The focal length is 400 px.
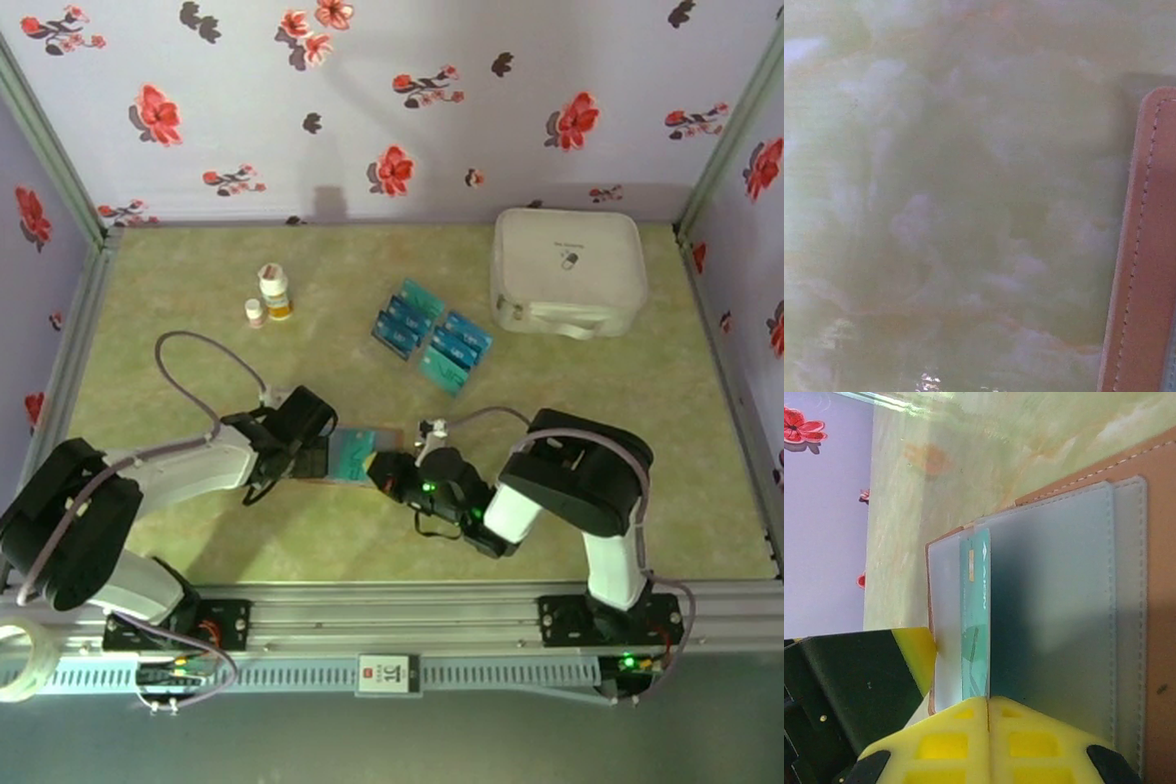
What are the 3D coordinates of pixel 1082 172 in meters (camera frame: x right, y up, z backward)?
(0.027, 0.006, -0.104)

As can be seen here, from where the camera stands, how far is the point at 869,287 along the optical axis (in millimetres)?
112

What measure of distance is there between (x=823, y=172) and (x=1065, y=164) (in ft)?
0.219

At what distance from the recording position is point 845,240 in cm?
11.2

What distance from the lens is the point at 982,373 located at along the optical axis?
108 millimetres

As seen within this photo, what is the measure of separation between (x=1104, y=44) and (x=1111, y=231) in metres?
0.048

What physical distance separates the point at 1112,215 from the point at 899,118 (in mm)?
62

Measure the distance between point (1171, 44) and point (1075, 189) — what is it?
0.044m

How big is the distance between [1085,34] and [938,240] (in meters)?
0.067

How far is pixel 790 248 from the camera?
11.5 centimetres

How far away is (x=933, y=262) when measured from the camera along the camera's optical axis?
0.358 ft

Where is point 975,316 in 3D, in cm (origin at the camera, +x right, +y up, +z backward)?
(-0.1, -3.2, -10.8)

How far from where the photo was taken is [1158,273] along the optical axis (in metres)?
0.097

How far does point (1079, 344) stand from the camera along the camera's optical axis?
0.105 meters

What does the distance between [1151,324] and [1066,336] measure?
0.021 metres

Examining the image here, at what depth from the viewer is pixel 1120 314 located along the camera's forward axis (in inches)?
4.05

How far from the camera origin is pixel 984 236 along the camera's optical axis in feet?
0.352

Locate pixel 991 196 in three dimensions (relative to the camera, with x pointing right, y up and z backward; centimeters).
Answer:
(0.3, 0.0, -10.7)
